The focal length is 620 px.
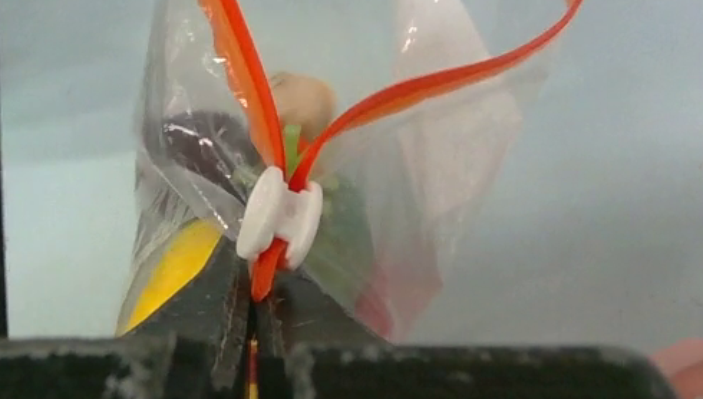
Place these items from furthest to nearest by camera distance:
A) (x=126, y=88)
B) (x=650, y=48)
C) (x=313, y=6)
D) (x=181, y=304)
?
(x=650, y=48) → (x=313, y=6) → (x=126, y=88) → (x=181, y=304)

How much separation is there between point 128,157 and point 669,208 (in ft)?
1.237

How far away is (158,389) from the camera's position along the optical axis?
0.033 metres

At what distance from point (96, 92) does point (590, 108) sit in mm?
374

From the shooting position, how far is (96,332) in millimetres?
328

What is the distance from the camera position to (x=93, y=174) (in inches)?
14.76

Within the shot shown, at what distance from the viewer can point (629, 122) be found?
50.8cm

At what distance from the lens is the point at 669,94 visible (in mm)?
537

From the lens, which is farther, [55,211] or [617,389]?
[55,211]

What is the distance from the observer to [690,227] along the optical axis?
46.8 centimetres

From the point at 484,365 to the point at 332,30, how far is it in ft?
1.558

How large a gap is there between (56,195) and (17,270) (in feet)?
0.172

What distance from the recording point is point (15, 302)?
12.81 inches

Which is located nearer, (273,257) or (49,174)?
(273,257)

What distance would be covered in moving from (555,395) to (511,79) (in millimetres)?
473

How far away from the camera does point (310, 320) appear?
0.087 m

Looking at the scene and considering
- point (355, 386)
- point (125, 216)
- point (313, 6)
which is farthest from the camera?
point (313, 6)

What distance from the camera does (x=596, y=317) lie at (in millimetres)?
410

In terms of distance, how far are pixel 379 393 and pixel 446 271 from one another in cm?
36.6

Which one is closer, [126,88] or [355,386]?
[355,386]

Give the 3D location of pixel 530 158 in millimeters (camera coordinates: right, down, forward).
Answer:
(125, -30, 465)

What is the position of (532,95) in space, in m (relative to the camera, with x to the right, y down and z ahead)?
(0.135, -0.080, 0.490)

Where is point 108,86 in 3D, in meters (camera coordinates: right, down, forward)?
(-0.171, -0.079, 0.411)
